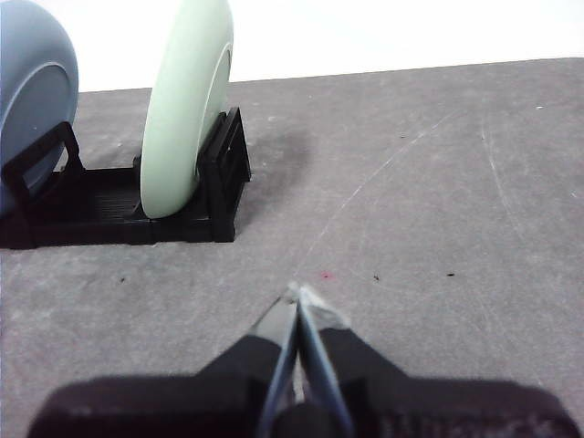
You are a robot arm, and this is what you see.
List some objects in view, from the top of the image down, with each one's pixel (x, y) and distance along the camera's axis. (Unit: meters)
- blue plate: [39, 73]; 0.332 m
- light green plate: [189, 93]; 0.267 m
- black plastic dish rack: [78, 205]; 0.416 m

